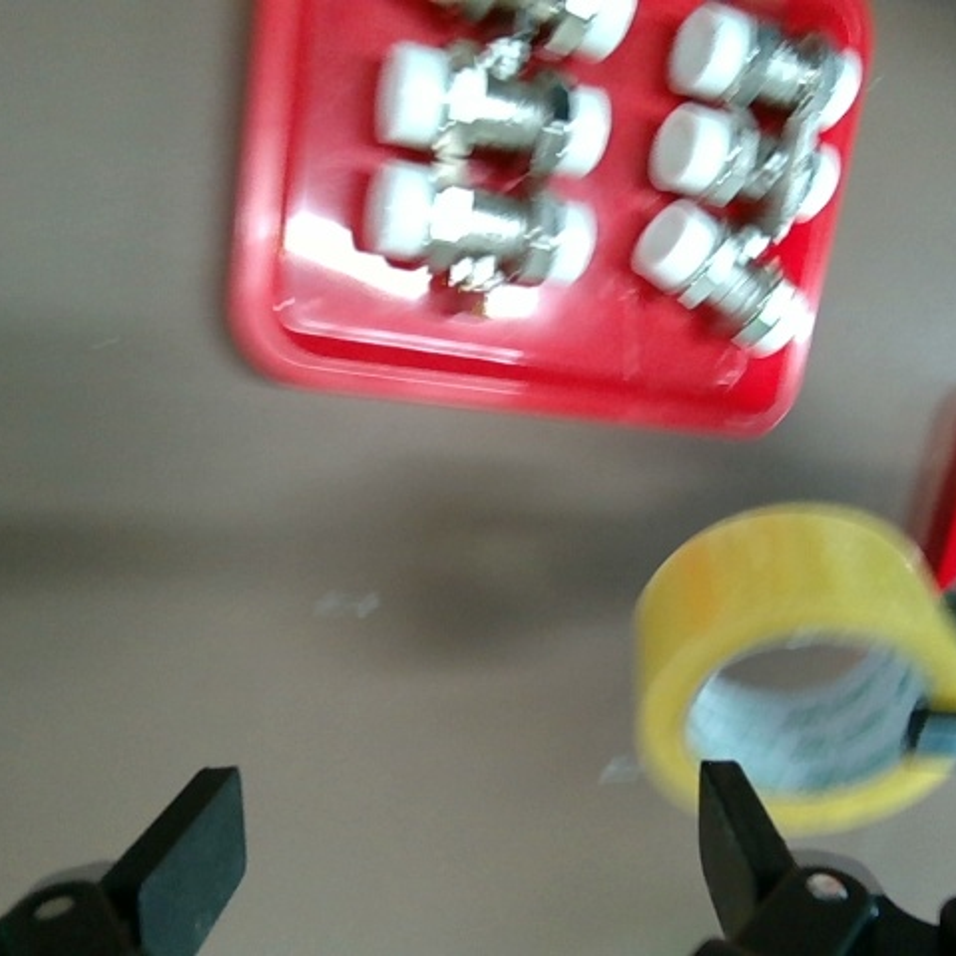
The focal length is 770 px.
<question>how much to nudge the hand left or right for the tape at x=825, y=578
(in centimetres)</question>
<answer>Estimate: 12.2 cm right.</answer>
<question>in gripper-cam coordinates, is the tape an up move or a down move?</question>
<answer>Up.</answer>
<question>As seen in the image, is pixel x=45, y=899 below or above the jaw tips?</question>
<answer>In the image, pixel x=45, y=899 is below the jaw tips.</answer>
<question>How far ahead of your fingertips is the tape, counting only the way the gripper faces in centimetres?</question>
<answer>The tape: 12.4 cm.</answer>
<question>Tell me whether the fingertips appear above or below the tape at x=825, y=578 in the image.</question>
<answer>The fingertips appear below the tape at x=825, y=578 in the image.</answer>
